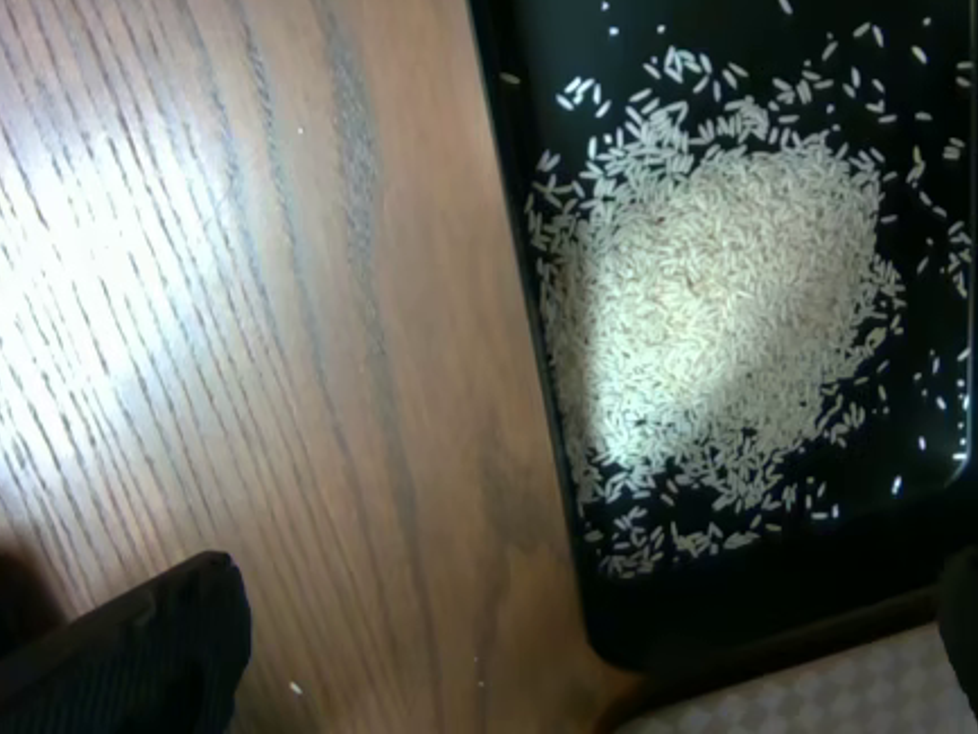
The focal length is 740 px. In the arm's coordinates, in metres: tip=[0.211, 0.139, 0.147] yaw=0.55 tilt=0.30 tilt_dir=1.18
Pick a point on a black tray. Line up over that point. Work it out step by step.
Black tray: pixel (705, 606)
Going straight down, the gripper lands at: (469, 302)
Gap right in the image ≈ 0.087 m
Gap up in the image ≈ -0.126 m
Image right, in the arm's axes = (cos(yaw), sin(yaw)) = (cos(0.55), sin(0.55)) = (0.853, 0.523)
Image up, in the arm's axes = (-sin(yaw), cos(yaw)) = (-0.523, 0.853)
Move = gap right * image right + gap up * image up = 0.087 * (0.853, 0.523) + (-0.126) * (-0.523, 0.853) = (0.140, -0.062) m
Goal = tip + move = (0.211, 0.139) + (0.140, -0.062) = (0.351, 0.077) m
Distance to move = sqrt(0.140^2 + (-0.062)^2) = 0.153 m
Lined up before moving (within 0.02 m)? 0.153 >= 0.02, so no
